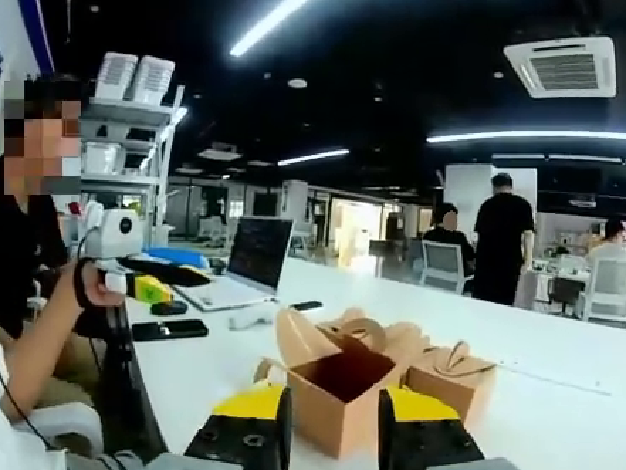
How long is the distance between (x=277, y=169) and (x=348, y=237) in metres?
1.886

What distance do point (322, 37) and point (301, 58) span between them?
466 mm

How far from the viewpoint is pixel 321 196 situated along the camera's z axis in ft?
18.147

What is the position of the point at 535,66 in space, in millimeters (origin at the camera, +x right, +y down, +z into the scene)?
(1714, -1381, 1580)

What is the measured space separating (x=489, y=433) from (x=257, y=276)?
81.9 cm

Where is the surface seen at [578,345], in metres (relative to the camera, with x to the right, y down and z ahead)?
(0.690, 0.284, 0.507)

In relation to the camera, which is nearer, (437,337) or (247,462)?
(247,462)

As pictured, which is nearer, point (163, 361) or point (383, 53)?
point (163, 361)

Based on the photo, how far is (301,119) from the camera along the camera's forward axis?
14.410 feet

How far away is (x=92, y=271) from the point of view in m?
0.317

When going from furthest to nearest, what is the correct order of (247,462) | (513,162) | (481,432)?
(513,162), (481,432), (247,462)

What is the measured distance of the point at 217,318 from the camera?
0.696m

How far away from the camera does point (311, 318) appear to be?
75.9cm

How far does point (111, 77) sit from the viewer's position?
1.691 metres

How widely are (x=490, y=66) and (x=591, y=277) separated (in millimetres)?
2054

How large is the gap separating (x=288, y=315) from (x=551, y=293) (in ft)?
12.319

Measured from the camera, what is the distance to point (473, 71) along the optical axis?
7.478 ft

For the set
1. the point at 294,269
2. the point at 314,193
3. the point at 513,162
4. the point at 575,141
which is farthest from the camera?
the point at 314,193

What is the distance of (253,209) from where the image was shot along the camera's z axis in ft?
18.794

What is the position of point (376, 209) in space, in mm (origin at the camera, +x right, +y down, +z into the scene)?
(1185, -482, 5465)

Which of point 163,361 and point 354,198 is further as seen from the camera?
point 354,198

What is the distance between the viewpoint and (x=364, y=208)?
546.8 centimetres

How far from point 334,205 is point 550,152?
157.70 inches
